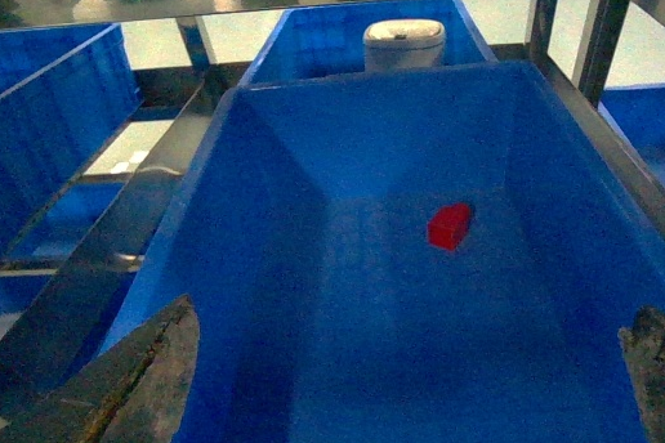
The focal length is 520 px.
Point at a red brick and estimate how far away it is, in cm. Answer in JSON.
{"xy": [449, 224], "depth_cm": 58.5}
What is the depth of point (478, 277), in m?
0.559
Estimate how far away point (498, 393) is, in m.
0.444
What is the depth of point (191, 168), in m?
0.460
